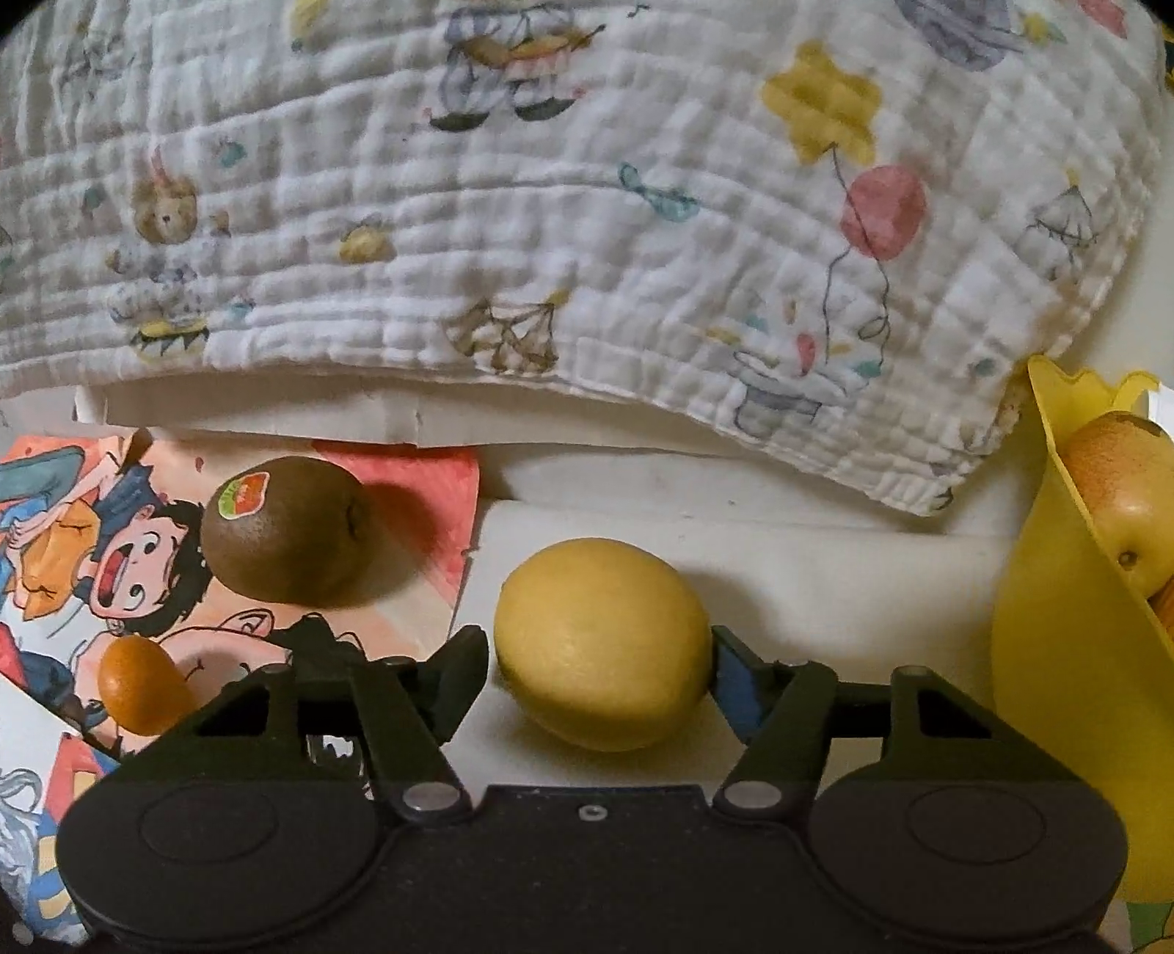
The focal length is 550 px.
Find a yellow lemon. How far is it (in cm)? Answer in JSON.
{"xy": [601, 634], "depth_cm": 12.7}
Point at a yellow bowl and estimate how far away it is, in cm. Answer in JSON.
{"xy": [1049, 643], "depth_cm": 10.7}
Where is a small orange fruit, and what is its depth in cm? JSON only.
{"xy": [144, 693], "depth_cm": 12.4}
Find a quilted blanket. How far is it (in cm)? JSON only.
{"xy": [800, 227], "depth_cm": 11.5}
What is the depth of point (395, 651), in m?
0.171
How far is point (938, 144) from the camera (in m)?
0.091
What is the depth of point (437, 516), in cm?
20.6
